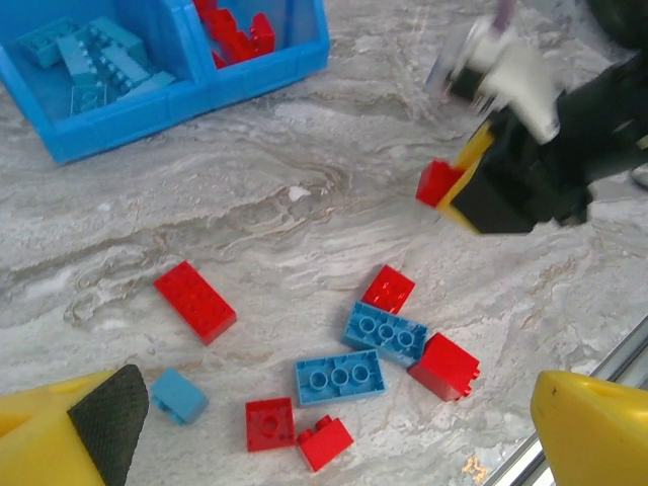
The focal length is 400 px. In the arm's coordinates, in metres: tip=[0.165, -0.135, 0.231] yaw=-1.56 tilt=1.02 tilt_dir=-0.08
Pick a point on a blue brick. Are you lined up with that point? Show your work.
Blue brick: pixel (345, 377)
Spot straight below the gripper: (291, 461)
Error right in the image ~ 0.037 m
Error up in the image ~ 0.056 m
Image right, in the arm's axes = (cos(yaw), sin(yaw)) = (cos(-1.56), sin(-1.56)) = (0.011, -1.000)
Image up, in the arm's axes = (-sin(yaw), cos(yaw)) = (1.000, 0.011)
Move = error right * image right + error up * image up = 0.037 * (0.011, -1.000) + 0.056 * (1.000, 0.011) = (0.056, -0.036) m
New position = tip + move = (0.165, -0.135) + (0.056, -0.036) = (0.221, -0.171) m
Distance to move = sqrt(0.056**2 + (-0.036)**2) = 0.067 m
Lined up (within 0.02 m)? 0.067 >= 0.02, so no
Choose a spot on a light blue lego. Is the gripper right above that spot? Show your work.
Light blue lego: pixel (178, 399)
Spot straight below the gripper: (291, 461)
Error right in the image ~ -0.078 m
Error up in the image ~ 0.034 m
Image right, in the arm's axes = (cos(yaw), sin(yaw)) = (cos(-1.56), sin(-1.56)) = (0.011, -1.000)
Image up, in the arm's axes = (-sin(yaw), cos(yaw)) = (1.000, 0.011)
Move = error right * image right + error up * image up = -0.078 * (0.011, -1.000) + 0.034 * (1.000, 0.011) = (0.033, 0.078) m
New position = tip + move = (0.165, -0.135) + (0.033, 0.078) = (0.198, -0.057) m
Distance to move = sqrt(0.033**2 + 0.078**2) = 0.085 m
Lined up (within 0.02 m)? 0.085 >= 0.02, so no
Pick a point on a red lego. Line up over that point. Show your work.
Red lego: pixel (183, 288)
Spot straight below the gripper: (291, 461)
Error right in the image ~ -0.093 m
Error up in the image ~ 0.119 m
Image right, in the arm's axes = (cos(yaw), sin(yaw)) = (cos(-1.56), sin(-1.56)) = (0.011, -1.000)
Image up, in the arm's axes = (-sin(yaw), cos(yaw)) = (1.000, 0.011)
Move = error right * image right + error up * image up = -0.093 * (0.011, -1.000) + 0.119 * (1.000, 0.011) = (0.118, 0.094) m
New position = tip + move = (0.165, -0.135) + (0.118, 0.094) = (0.283, -0.041) m
Distance to move = sqrt(0.118**2 + 0.094**2) = 0.151 m
Lined up to begin with (within 0.02 m)? 0.151 >= 0.02, so no
